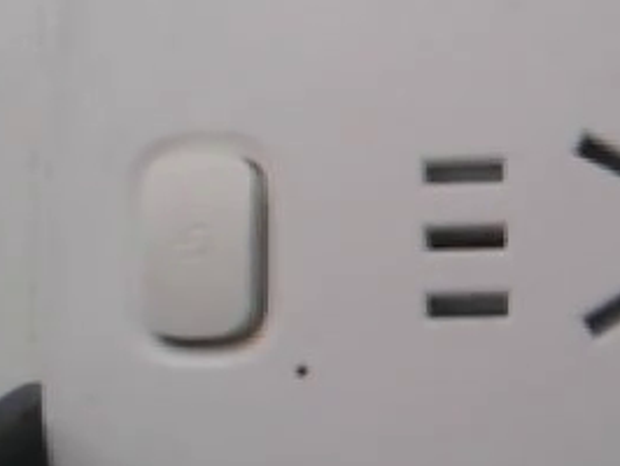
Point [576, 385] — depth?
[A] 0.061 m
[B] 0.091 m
B
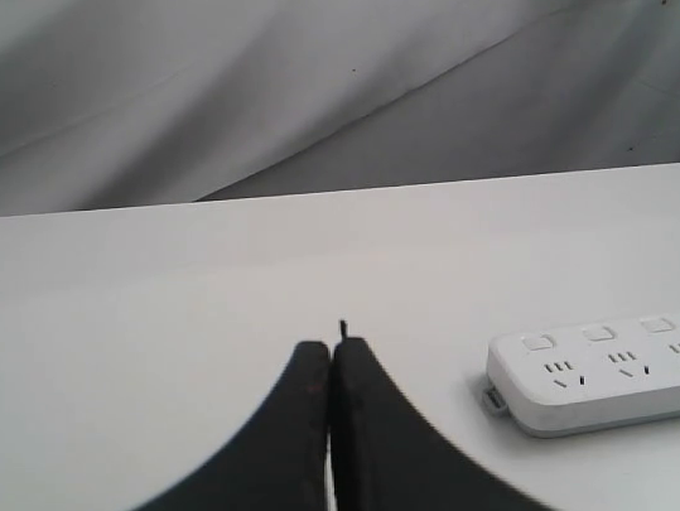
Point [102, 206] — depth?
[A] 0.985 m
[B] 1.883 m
A
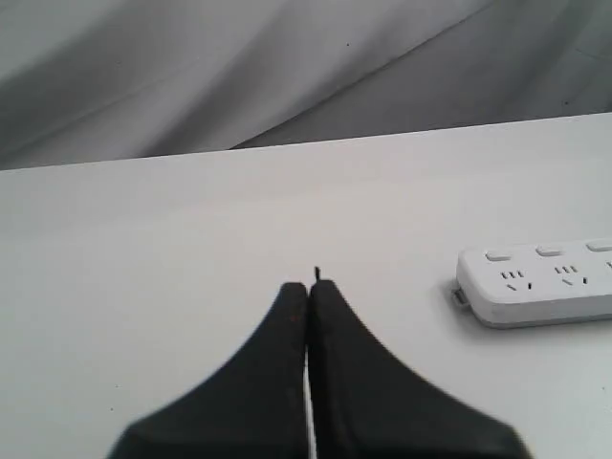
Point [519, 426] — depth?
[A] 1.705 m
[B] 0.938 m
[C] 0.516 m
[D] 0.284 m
D
